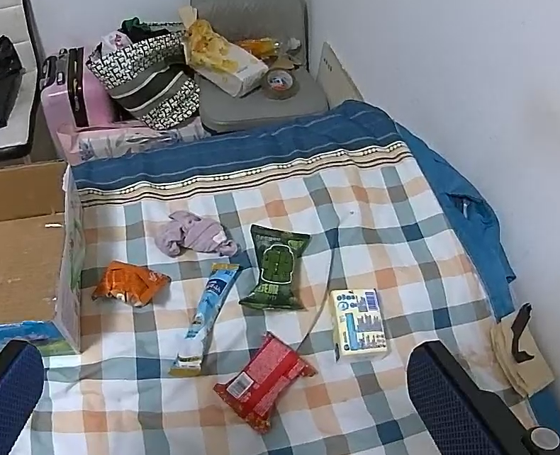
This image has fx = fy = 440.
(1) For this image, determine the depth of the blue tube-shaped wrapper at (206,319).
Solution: 21.2 in.
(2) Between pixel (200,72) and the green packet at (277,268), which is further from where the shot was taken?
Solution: Pixel (200,72).
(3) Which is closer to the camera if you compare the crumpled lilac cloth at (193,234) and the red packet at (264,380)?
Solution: The red packet.
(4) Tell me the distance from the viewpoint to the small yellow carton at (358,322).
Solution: 21.6 in.
